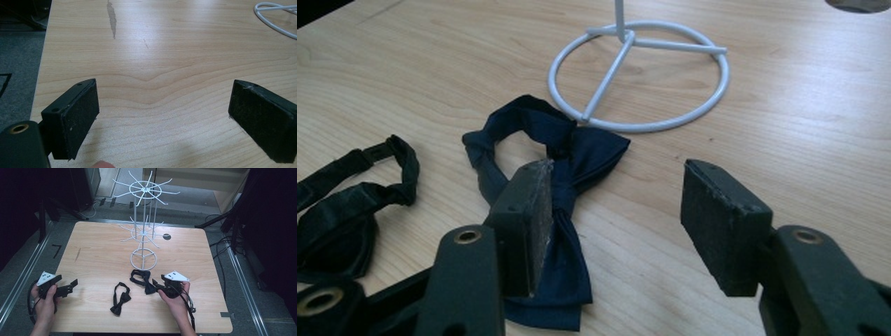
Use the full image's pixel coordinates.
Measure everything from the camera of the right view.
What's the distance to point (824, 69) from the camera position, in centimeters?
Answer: 21.6
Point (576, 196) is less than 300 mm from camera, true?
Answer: yes
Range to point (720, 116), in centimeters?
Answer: 19.9
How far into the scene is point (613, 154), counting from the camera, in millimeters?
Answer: 177
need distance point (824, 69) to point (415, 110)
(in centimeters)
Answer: 30.9
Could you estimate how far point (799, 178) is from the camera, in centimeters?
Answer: 16.5
